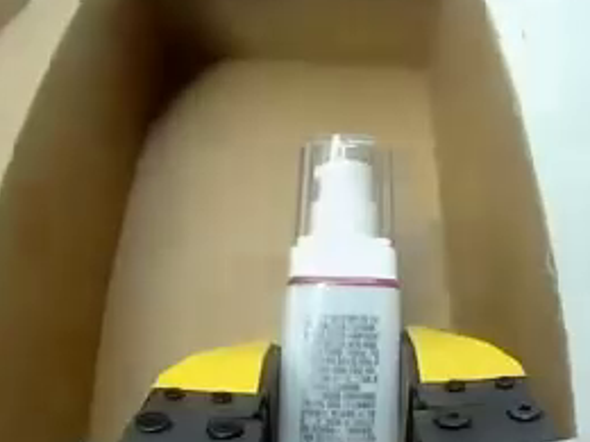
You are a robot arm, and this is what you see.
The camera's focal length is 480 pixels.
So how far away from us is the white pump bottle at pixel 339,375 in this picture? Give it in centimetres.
around 10.2 cm
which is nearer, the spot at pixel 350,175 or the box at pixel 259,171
the spot at pixel 350,175
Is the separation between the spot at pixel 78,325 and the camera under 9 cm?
nope
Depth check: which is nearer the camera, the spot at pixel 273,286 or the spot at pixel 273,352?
the spot at pixel 273,352
